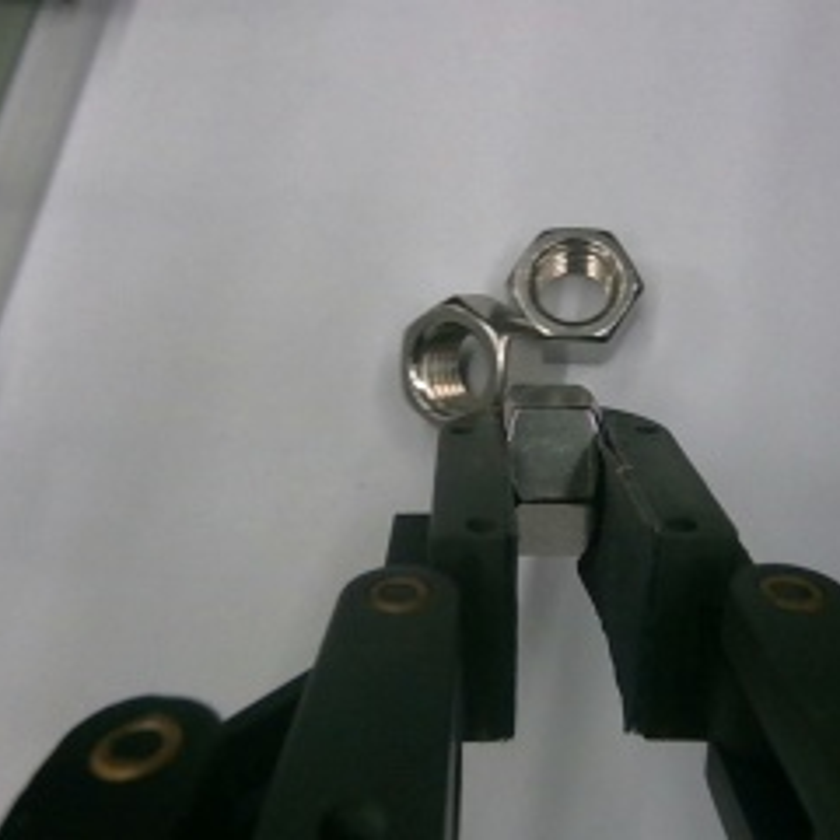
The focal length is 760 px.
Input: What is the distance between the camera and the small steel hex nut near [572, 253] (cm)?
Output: 13.0 centimeters.
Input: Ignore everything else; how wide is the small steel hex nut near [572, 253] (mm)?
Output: 20 millimeters.
